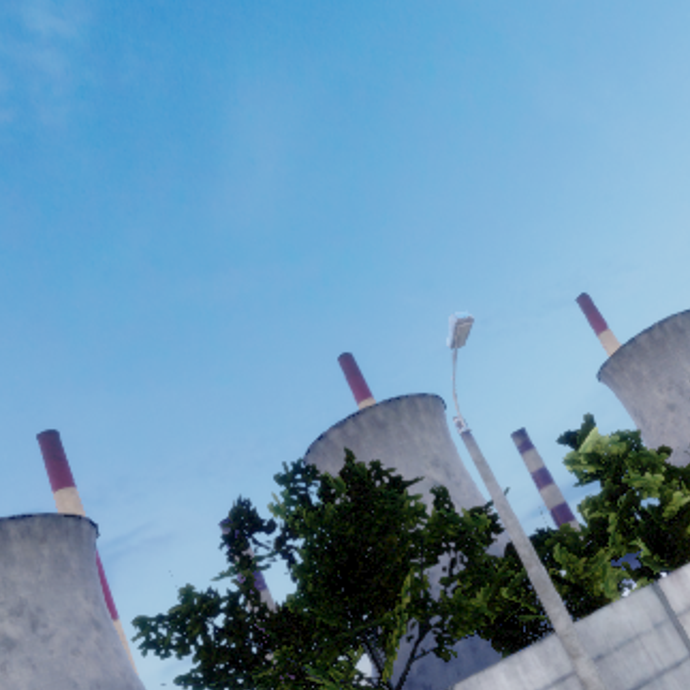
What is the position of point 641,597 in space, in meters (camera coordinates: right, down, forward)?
(7.15, 6.11, 14.81)

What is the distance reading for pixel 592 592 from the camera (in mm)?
18753

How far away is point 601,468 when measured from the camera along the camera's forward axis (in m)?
19.5

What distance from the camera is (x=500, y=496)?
47.3 ft

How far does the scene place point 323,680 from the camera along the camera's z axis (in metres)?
15.3

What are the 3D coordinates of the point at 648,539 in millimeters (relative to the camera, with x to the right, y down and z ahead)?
(8150, 5255, 16675)

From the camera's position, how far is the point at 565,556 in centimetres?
1872

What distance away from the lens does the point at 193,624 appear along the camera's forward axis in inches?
685

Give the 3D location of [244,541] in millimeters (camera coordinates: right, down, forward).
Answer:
(-2583, 5482, 18749)

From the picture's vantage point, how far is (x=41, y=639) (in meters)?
82.3

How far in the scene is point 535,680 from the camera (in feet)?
44.3

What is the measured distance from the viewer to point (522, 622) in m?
20.2
